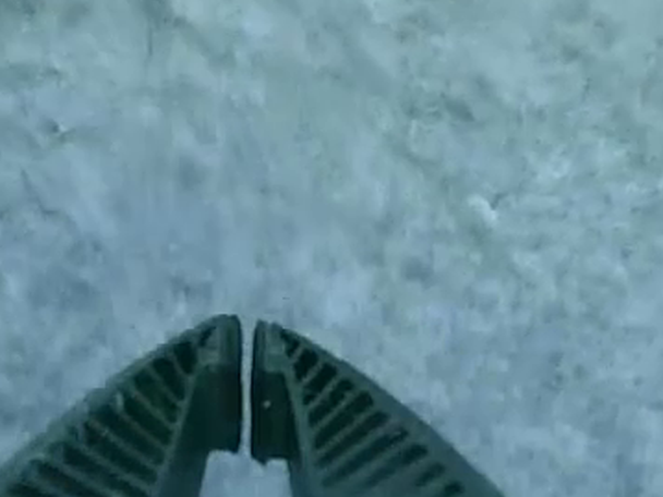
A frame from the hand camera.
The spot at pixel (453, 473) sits 4 inches from the camera.
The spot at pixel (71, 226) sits 6 inches from the camera.
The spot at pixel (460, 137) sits 7 inches from the camera.
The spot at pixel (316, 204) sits 7 inches from the camera.
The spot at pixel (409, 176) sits 7 inches from the camera.
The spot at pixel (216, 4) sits 7 inches from the camera.
